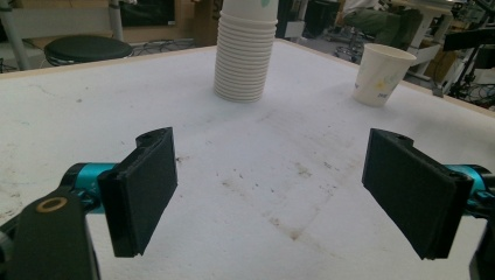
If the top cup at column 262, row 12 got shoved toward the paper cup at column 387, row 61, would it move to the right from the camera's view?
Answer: yes
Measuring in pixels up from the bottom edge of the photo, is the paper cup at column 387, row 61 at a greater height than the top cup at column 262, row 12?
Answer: no
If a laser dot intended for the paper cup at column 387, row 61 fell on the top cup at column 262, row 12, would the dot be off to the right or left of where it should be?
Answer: left
